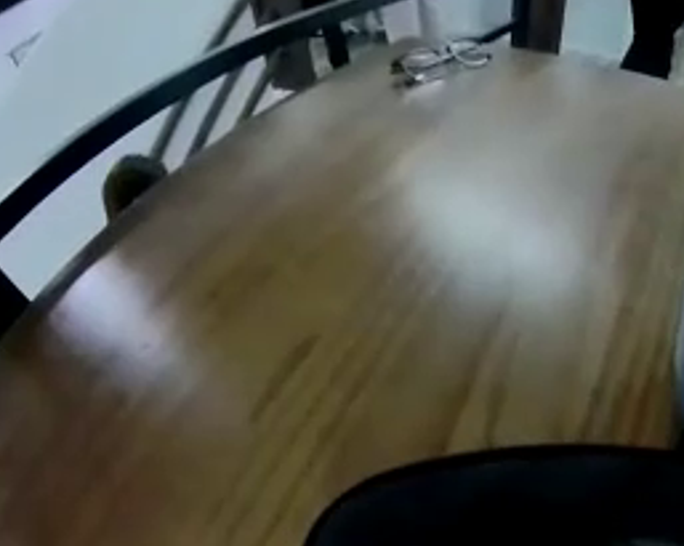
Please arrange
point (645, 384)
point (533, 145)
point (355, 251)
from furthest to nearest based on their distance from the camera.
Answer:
1. point (533, 145)
2. point (355, 251)
3. point (645, 384)

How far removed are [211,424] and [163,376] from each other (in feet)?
0.171

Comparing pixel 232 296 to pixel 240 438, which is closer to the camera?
pixel 240 438

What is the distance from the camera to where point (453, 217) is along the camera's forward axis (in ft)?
0.892

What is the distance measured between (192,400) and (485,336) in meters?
0.159

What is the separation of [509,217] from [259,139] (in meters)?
0.282

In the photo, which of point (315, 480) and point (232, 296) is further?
point (232, 296)

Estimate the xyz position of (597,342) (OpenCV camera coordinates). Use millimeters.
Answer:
(128, 33, 174)

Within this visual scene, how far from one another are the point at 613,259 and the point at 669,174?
0.448 ft

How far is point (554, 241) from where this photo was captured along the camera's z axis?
0.766 ft

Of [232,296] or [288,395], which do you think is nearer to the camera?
[288,395]

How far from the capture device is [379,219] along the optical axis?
0.288 metres

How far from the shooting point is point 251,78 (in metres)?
2.260

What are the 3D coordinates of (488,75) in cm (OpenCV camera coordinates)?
(16.1, -25.0, 46.3)

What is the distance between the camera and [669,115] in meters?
0.335

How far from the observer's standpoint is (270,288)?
26.4 centimetres

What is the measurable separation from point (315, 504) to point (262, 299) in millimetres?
132

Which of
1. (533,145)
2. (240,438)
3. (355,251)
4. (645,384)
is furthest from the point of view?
(533,145)

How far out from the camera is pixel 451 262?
241 millimetres

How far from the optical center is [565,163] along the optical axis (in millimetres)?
297

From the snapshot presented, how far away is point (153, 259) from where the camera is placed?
0.328 meters

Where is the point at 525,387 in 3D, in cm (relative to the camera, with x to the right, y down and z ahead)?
(8.4, 5.3, 16.9)

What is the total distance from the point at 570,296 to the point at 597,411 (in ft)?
0.240
